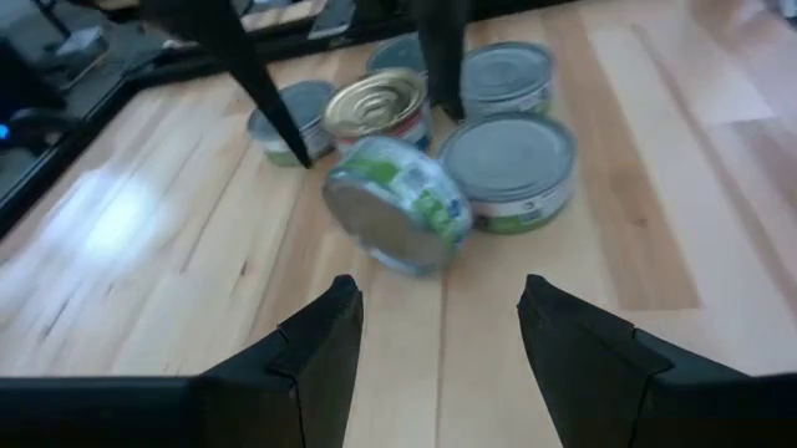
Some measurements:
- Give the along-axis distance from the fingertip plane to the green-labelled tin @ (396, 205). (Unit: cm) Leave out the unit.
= 8.3
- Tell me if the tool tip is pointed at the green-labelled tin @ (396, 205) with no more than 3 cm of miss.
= yes
